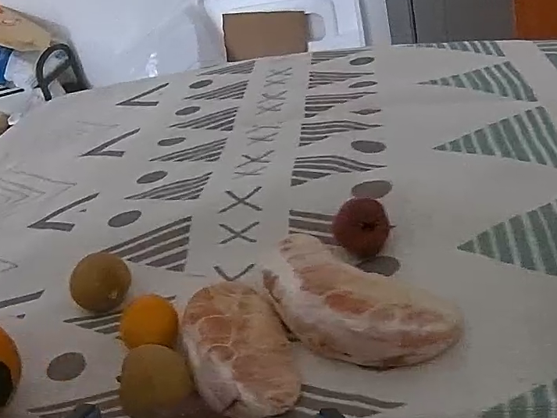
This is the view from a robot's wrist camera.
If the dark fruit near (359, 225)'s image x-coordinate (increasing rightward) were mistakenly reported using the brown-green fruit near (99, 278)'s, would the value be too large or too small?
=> too small
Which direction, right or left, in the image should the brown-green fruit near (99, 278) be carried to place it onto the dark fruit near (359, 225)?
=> right
